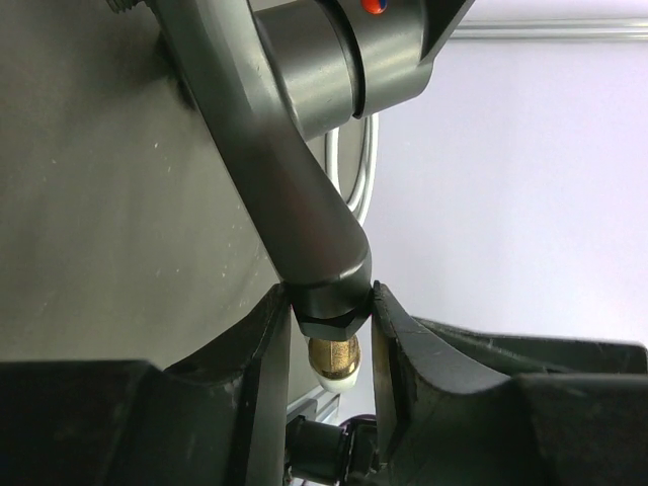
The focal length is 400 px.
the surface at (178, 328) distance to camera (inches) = 9.6
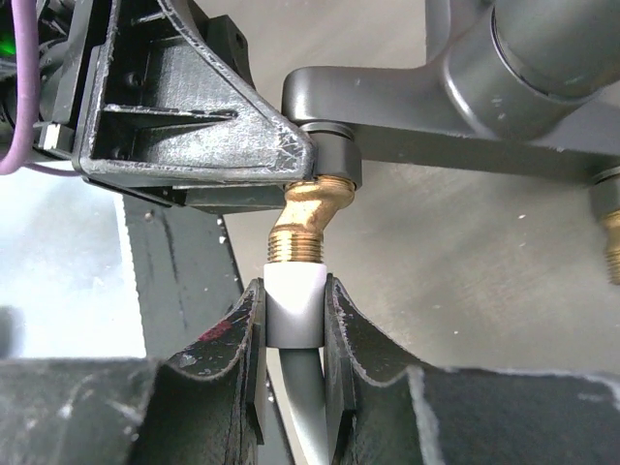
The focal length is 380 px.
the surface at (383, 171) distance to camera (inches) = 10.0
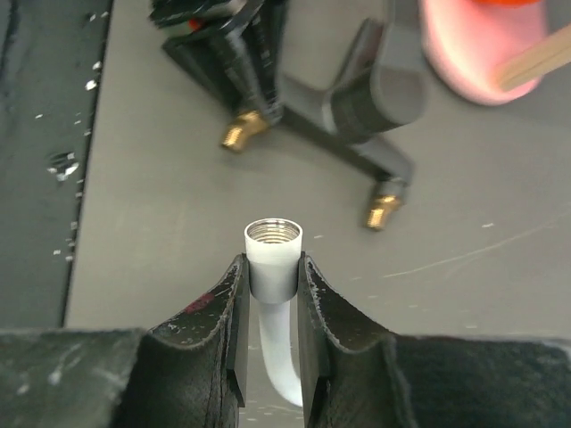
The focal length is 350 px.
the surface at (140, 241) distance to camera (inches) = 10.5
